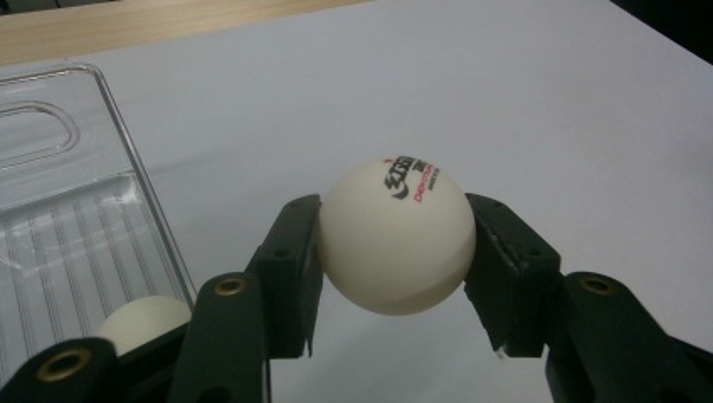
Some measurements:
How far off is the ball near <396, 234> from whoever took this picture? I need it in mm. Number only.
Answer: 68
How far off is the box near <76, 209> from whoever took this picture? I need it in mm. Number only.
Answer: 198
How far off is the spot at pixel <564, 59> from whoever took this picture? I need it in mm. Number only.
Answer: 373
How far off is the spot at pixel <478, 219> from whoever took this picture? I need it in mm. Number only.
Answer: 77
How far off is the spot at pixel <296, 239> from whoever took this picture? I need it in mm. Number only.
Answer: 72
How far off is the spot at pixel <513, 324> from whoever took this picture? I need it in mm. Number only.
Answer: 65
